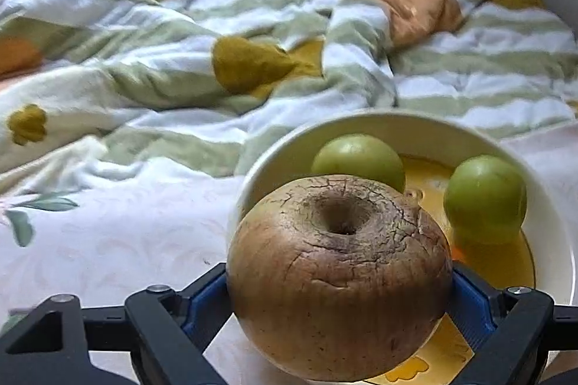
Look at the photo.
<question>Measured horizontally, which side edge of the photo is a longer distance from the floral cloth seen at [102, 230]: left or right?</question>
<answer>right</answer>
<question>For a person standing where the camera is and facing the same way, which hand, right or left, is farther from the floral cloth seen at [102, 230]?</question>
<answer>right</answer>
